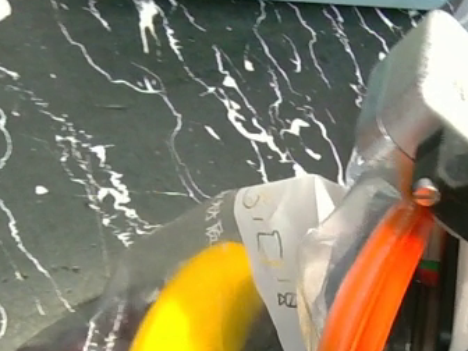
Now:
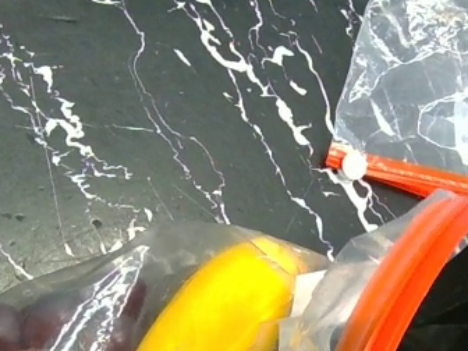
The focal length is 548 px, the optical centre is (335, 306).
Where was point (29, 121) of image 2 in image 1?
[85, 191]
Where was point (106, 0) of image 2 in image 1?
[150, 90]
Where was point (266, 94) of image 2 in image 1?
[285, 160]
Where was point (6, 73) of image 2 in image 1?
[68, 152]
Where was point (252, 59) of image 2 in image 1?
[272, 131]
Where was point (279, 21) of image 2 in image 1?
[296, 98]
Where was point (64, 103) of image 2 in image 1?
[114, 175]
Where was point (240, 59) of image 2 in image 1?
[261, 131]
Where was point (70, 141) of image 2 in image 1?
[117, 205]
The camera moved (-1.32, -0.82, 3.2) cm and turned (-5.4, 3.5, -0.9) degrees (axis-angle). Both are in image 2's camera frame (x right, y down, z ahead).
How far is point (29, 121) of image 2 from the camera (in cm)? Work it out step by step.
Same point in image 1: (85, 191)
Lens distortion: small
Without the rotation = (85, 191) rotated by (5.4, -3.5, 0.9) degrees = (39, 127)
Shift in x = 39 - 29 = 10 px
Pixels from centre = 39 - 335 = -296 px
Depth = (focal length * move right - pixels from centre * move ahead) / shift = (548 * (-1.32) - (-296) * 3.2) / 10 = (-723.36 - (-947.2)) / 10 = 223.84 / 10 = 22.4 cm
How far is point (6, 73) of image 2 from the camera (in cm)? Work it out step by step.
Same point in image 1: (68, 152)
Lens distortion: too large to triangulate
Depth ≈ 22.2 cm
